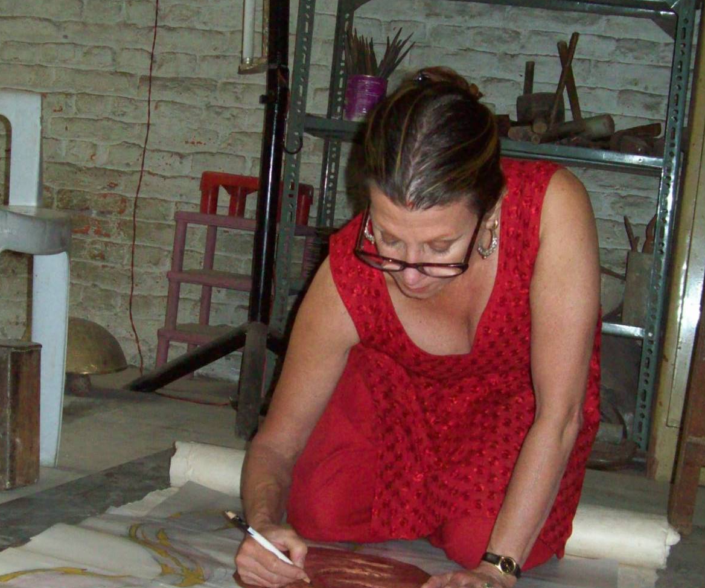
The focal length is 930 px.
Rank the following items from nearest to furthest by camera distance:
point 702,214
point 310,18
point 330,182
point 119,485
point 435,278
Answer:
point 435,278 → point 119,485 → point 702,214 → point 310,18 → point 330,182

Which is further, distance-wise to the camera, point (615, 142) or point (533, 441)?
point (615, 142)

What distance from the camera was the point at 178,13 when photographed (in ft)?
13.1

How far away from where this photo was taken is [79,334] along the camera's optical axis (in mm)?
3574

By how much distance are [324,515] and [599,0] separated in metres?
2.23

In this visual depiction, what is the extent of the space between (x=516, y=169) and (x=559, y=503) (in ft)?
2.11

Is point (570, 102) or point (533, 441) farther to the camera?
point (570, 102)

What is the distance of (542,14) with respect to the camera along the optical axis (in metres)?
3.64

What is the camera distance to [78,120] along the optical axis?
4.13 metres

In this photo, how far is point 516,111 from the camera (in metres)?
3.52

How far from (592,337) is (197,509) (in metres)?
0.88

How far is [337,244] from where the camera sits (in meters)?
1.70

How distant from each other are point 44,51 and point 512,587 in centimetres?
352

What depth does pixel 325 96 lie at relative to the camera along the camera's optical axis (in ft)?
12.6

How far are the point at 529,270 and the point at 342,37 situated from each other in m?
2.40

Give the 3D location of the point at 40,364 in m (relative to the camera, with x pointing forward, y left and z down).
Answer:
(2.10, 0.70, 0.16)

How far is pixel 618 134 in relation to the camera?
3.13 meters

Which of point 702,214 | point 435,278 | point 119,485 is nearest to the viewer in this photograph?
point 435,278

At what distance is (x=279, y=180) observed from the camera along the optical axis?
2978 millimetres

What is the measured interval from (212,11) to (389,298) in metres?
2.68

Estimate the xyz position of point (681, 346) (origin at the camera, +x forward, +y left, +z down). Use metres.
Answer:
(2.67, -0.94, 0.15)

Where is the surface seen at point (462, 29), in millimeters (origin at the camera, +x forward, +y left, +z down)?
(3706, -437, -1055)
